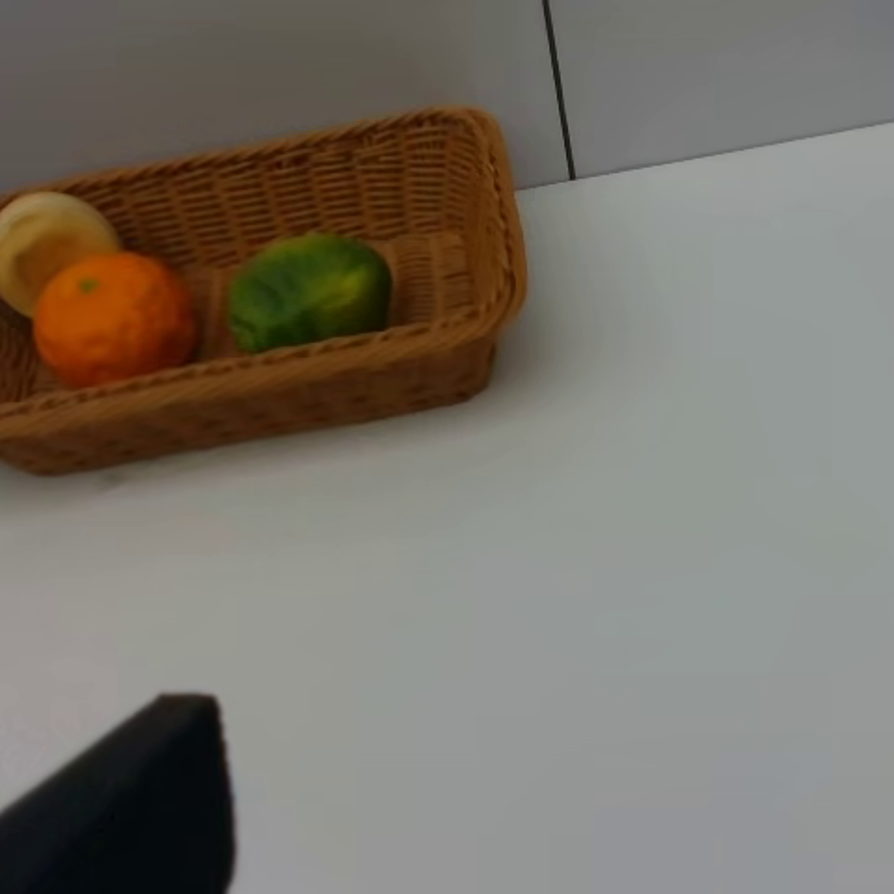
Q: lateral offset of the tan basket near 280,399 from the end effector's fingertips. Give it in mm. left by 147 mm
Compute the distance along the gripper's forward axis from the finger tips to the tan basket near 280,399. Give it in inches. roughly 15 in
